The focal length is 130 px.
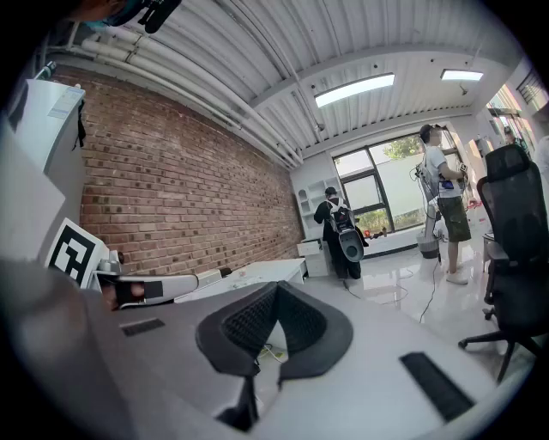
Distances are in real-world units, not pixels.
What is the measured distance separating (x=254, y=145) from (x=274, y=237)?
160.2 centimetres

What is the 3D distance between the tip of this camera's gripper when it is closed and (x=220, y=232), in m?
1.17

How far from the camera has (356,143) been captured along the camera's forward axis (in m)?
2.56

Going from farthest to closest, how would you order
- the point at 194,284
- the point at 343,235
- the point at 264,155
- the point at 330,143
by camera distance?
the point at 330,143 > the point at 264,155 > the point at 343,235 > the point at 194,284

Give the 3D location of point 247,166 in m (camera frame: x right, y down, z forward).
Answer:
(-0.449, -0.752, 1.757)

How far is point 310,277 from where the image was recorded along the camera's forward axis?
7.834 ft

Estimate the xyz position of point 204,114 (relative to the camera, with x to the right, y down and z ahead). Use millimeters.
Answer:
(-889, -1245, 1178)

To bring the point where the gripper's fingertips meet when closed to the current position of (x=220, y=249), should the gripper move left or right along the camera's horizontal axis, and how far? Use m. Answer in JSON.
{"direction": "left", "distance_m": 0.525}

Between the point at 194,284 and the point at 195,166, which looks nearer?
the point at 194,284

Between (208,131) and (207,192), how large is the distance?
776 mm

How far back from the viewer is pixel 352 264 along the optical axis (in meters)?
1.81

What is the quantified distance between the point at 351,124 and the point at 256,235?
3.06 metres

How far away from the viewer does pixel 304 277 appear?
2457 millimetres

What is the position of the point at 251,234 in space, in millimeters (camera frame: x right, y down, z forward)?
(-324, 187, 1529)

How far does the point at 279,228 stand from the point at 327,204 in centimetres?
85.2

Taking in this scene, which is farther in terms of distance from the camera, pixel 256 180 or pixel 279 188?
pixel 279 188

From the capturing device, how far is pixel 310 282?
2169 millimetres

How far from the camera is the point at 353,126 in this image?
92.93 inches

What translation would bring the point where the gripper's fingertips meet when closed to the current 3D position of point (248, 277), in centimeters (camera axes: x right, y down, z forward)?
(-17.8, 30.3, 63.2)

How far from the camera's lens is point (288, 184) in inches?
120.32

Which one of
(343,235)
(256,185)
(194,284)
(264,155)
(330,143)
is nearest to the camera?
(194,284)

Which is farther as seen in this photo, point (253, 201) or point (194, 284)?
point (253, 201)

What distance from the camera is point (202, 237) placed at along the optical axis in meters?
0.98

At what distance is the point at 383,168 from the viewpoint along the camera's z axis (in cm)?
252.4

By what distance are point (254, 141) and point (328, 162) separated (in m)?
1.86

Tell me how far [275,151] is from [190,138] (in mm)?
1692

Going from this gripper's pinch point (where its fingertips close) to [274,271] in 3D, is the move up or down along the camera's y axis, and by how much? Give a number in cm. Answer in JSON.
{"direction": "down", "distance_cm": 33.6}
